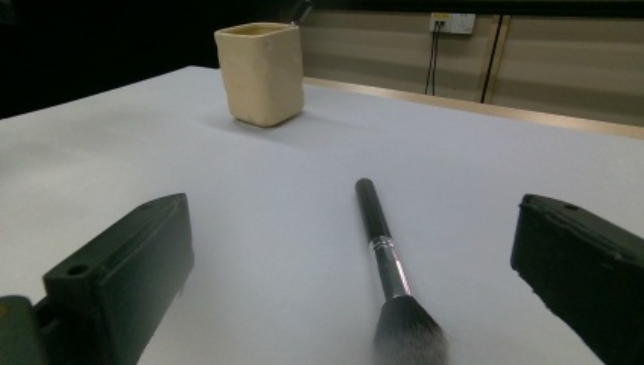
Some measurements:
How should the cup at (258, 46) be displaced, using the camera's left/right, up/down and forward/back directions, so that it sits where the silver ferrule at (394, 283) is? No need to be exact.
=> right 107 mm, down 201 mm, back 169 mm
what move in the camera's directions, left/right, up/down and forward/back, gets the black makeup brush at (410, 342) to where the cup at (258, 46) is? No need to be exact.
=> left 107 mm, up 217 mm, forward 205 mm
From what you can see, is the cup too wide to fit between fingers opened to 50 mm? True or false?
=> true
